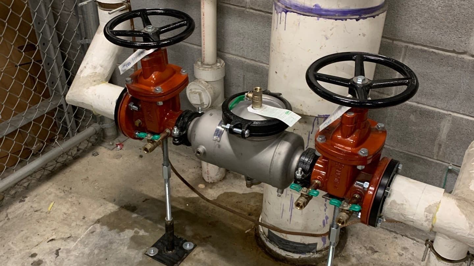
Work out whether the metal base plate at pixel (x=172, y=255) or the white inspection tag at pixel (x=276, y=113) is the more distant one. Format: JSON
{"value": "metal base plate"}
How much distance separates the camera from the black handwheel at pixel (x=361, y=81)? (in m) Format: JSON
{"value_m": 1.51}
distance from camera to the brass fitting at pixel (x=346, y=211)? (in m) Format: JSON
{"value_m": 1.60}
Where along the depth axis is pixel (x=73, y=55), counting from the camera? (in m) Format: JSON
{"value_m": 2.74}
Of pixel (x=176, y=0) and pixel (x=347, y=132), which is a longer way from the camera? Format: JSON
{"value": "pixel (x=176, y=0)"}
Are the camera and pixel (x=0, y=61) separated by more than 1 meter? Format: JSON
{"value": true}
